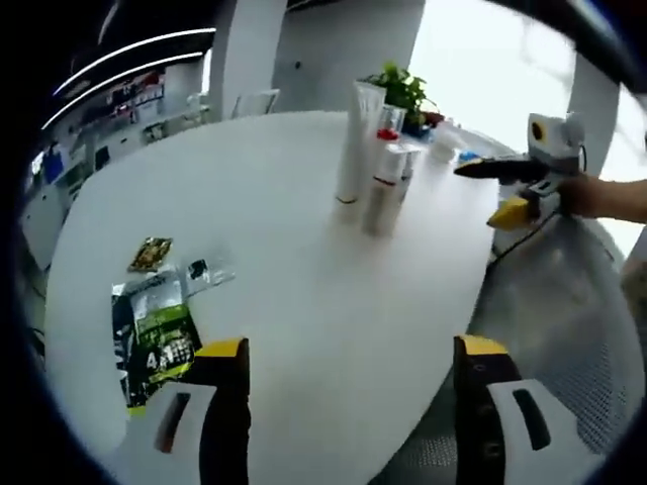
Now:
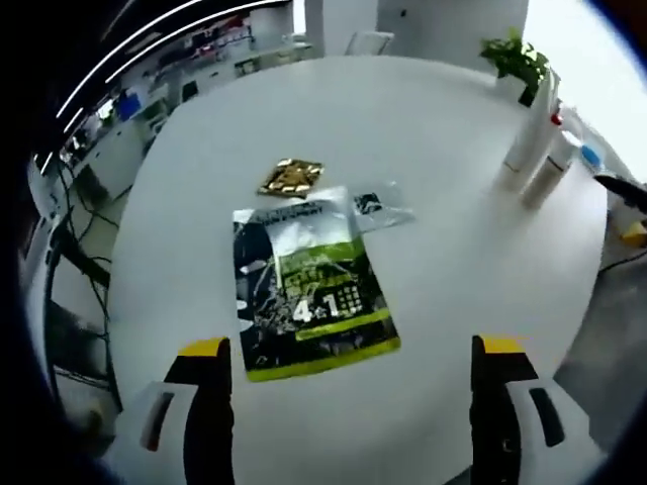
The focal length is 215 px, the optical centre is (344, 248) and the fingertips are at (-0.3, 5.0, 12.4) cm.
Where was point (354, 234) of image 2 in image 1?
[184, 297]
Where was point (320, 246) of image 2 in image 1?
[161, 309]
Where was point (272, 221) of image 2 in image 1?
[134, 293]
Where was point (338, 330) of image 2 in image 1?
[174, 374]
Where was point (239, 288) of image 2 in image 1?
[116, 347]
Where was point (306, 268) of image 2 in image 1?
[152, 327]
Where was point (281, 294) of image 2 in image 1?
[139, 349]
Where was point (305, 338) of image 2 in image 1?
[155, 381]
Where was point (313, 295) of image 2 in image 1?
[157, 348]
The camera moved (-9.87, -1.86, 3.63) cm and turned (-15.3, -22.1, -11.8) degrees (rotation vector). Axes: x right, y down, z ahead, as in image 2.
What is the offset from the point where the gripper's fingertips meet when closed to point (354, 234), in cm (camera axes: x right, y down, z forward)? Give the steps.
Match in image 1: (184, 297)
Lens distortion: too large to triangulate
Depth by eye ≈ 19.2 cm
Right of the camera = (x − centre x) × depth ÷ focal length = (354 − 344) × 19.2 ÷ 215 = 0.9 cm
Down from the camera = (y − centre y) × depth ÷ focal length = (234 − 248) × 19.2 ÷ 215 = -1.3 cm
From the fingertips = (right, down, depth) − fingertips = (0.9, -1.3, 19.2) − (-0.3, 5.0, 12.4) = (1.2, -6.3, 6.8) cm
Between the fingers? no
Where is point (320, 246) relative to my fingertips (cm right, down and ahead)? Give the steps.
Match in image 1: (161, 309)
Lens distortion: too large to triangulate
Depth by eye ≈ 18.4 cm
Right of the camera = (x − centre x) × depth ÷ focal length = (320 − 344) × 18.4 ÷ 215 = -2.1 cm
Down from the camera = (y − centre y) × depth ÷ focal length = (246 − 248) × 18.4 ÷ 215 = -0.2 cm
From the fingertips = (right, down, depth) − fingertips = (-2.1, -0.2, 18.4) − (-0.3, 5.0, 12.4) = (-1.8, -5.2, 6.0) cm
Between the fingers? no
